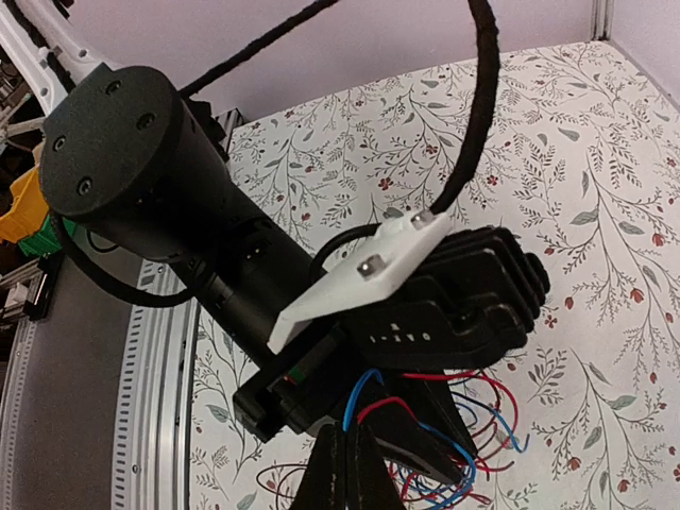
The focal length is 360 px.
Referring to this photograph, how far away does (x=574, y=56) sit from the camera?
446 mm

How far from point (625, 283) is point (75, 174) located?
401 millimetres

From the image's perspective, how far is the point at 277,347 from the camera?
0.425 feet

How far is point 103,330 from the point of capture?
18.21 inches

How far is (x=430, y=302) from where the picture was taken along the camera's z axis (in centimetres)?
7.6

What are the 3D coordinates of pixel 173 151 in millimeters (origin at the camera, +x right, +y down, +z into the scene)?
(-48, -29, 94)

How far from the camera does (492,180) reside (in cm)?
38.1

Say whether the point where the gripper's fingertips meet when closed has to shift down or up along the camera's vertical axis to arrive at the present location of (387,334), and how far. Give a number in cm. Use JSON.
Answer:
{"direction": "up", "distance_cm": 3.1}

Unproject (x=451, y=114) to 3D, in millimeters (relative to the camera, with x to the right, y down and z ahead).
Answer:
(150, -188, 455)

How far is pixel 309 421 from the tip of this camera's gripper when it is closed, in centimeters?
3.0

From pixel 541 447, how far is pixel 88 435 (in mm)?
541

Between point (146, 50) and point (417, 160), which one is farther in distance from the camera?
point (146, 50)

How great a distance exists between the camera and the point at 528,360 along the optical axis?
10.84 inches

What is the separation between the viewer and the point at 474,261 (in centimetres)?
7.3

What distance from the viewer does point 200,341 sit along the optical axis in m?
0.396

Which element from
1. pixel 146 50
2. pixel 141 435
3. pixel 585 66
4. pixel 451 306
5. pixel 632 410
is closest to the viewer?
pixel 451 306

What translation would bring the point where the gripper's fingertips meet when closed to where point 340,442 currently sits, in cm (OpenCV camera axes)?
(-0.2, -0.5, -1.1)

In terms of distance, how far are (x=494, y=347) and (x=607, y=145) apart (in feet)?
1.424

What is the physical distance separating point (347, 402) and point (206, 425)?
28.7 cm

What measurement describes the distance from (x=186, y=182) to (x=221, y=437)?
12.44 inches

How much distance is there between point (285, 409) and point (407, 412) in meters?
0.049

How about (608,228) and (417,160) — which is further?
(417,160)

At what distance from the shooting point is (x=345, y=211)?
1.392 feet

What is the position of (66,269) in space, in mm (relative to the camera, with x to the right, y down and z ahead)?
(-565, 35, 596)

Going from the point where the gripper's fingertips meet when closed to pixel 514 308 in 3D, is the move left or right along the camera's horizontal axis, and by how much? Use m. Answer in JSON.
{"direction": "right", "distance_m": 0.037}

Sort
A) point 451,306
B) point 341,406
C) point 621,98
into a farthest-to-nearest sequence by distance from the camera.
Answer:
point 621,98, point 341,406, point 451,306
